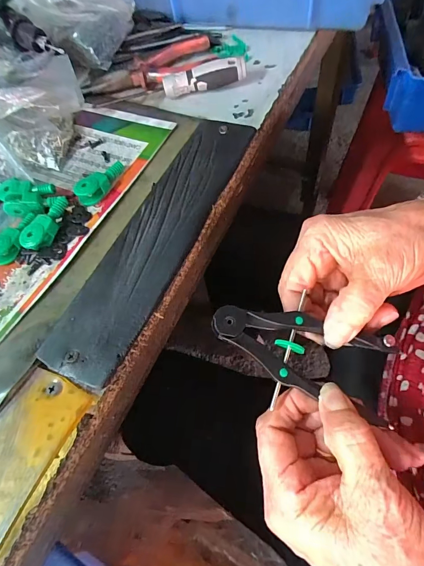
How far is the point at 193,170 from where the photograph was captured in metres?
0.26

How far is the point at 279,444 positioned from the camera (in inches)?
7.01

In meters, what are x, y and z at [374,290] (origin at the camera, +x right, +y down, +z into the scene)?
(0.089, 0.004, 0.183)

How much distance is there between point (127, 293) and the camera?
0.699ft

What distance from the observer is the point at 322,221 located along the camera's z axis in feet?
0.68

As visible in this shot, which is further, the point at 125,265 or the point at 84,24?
the point at 84,24

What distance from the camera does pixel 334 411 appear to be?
0.17 metres

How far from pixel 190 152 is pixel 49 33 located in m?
0.26

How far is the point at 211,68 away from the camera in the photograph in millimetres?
309

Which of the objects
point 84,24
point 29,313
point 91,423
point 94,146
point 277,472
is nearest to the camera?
point 277,472

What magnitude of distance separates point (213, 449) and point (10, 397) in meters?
0.36

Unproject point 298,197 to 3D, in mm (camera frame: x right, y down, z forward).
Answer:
(238, -235, 925)

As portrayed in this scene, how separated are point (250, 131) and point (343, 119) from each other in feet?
3.66

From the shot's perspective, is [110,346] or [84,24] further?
[84,24]

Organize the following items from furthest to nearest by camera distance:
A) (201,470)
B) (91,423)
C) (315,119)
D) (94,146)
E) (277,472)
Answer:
1. (315,119)
2. (201,470)
3. (94,146)
4. (91,423)
5. (277,472)

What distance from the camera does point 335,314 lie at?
0.19 metres

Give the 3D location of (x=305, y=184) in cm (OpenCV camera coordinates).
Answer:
(23.2, -24.5, 83.6)

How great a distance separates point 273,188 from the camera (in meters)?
0.90

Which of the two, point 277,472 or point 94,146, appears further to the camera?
point 94,146

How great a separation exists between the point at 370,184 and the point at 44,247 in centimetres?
55.8

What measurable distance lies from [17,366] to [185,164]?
183mm

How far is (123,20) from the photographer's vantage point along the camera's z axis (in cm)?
38.6

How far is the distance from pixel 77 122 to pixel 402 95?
370mm
